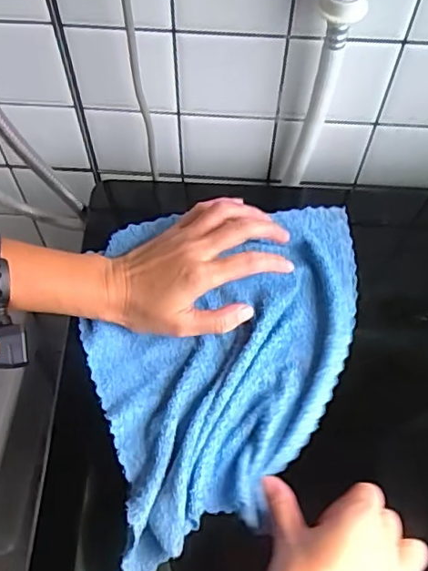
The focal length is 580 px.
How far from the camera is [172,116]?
1.906 feet

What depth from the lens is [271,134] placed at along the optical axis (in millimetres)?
591

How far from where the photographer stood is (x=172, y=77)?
1.776 ft

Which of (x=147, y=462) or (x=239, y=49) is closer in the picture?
(x=147, y=462)

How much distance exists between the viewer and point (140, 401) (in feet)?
1.549

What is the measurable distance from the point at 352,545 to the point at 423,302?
1.447 feet

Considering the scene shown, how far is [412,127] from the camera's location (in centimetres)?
57.1

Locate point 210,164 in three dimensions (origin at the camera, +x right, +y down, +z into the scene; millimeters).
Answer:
(-4, -133, 634)

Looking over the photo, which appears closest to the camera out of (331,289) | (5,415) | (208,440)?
(208,440)

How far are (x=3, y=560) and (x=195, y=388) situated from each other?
32.18 inches

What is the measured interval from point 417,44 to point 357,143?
12.6cm

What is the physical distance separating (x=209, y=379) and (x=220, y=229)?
0.400 feet

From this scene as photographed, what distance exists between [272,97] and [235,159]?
0.092 metres

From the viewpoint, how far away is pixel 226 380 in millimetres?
468

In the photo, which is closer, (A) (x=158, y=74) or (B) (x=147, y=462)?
(B) (x=147, y=462)

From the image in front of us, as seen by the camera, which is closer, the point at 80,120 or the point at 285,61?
the point at 285,61

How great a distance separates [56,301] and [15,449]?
82.5cm

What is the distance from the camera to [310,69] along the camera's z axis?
0.517 m

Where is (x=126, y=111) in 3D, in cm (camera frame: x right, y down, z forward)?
(-8.9, -17.6, 58.0)

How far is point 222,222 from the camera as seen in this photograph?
1.539 ft

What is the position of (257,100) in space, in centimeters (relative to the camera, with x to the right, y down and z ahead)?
(4.2, -17.9, 55.4)

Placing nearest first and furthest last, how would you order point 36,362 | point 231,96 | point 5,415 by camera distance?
point 231,96 → point 36,362 → point 5,415

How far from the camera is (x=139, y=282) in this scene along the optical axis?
1.543ft
